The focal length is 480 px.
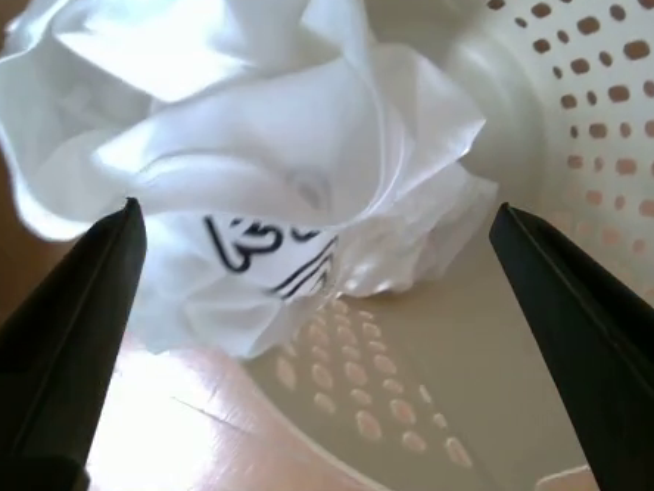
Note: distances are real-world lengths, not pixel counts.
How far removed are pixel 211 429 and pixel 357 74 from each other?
1.738 ft

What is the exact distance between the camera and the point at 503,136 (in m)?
0.54

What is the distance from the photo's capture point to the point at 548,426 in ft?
1.11

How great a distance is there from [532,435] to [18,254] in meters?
0.56

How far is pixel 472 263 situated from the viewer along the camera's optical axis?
0.54 meters

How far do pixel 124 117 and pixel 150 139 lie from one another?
3.4 cm

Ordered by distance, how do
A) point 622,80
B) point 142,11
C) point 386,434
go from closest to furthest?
point 142,11 → point 386,434 → point 622,80

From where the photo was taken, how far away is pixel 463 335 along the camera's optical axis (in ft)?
1.45

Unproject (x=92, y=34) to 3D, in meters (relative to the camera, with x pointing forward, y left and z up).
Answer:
(0.218, 0.113, 0.101)

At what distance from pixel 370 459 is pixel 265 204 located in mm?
166

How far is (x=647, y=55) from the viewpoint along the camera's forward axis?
15.42 inches

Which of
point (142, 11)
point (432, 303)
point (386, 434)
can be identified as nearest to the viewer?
point (142, 11)

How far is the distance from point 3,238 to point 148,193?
0.45 metres

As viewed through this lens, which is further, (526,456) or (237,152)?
(526,456)

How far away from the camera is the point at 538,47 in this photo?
0.49 meters

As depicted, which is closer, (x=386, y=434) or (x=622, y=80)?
(x=386, y=434)

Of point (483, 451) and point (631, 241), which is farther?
point (631, 241)

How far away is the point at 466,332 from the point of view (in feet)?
1.46

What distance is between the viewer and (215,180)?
0.21 m

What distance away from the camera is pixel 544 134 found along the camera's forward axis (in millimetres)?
533

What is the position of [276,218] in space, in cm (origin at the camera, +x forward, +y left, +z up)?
(21.3, 2.3, 1.2)

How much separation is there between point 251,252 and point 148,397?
18.00 inches

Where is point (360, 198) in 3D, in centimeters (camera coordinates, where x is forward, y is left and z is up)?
(22.7, -1.5, 2.2)
